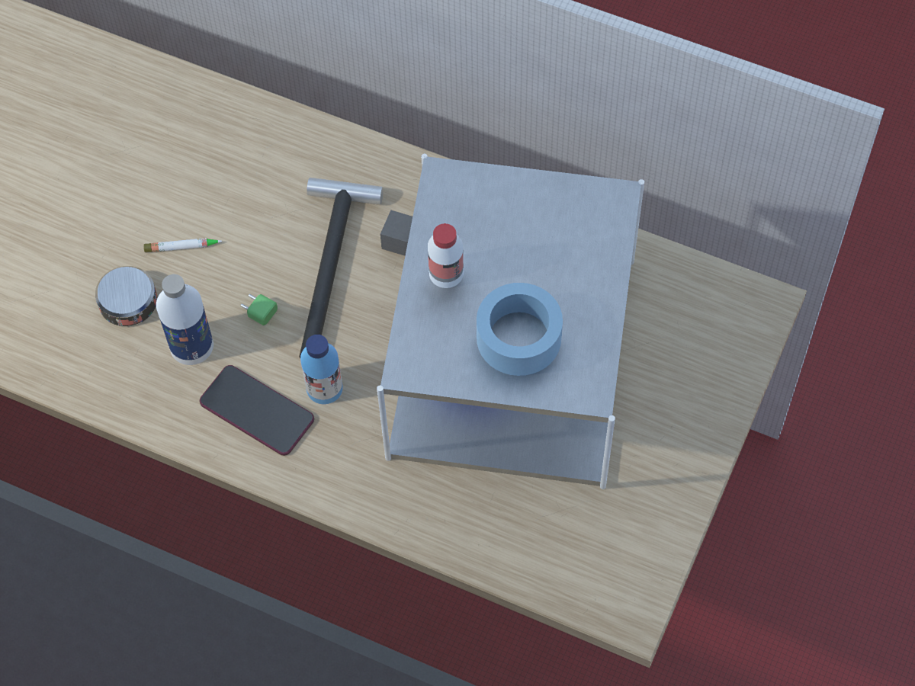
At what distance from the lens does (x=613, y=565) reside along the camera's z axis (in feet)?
8.214

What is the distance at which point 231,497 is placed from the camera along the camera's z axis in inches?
139.86

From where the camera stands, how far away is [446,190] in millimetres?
2532

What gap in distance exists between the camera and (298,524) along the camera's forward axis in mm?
3525

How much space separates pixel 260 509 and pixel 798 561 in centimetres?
101.2

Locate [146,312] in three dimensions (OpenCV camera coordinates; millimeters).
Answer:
(-444, -44, 2675)

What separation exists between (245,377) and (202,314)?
12.0cm

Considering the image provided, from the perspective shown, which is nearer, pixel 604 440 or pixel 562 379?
pixel 562 379

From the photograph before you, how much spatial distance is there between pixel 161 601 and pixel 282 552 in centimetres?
114.1

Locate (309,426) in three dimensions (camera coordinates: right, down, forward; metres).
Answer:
(-0.205, 0.116, 2.604)

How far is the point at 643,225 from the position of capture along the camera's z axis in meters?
3.150

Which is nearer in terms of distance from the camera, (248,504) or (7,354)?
(7,354)

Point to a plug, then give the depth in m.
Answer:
[261,309], 2.670 m

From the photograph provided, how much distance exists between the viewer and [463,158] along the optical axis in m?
3.219

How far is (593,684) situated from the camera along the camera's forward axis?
336.9 centimetres

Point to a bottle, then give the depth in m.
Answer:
[445,257], 2.396 m

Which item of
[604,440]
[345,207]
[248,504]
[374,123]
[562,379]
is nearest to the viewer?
[562,379]

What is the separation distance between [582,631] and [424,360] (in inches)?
16.34

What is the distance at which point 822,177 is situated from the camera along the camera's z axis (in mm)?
2822
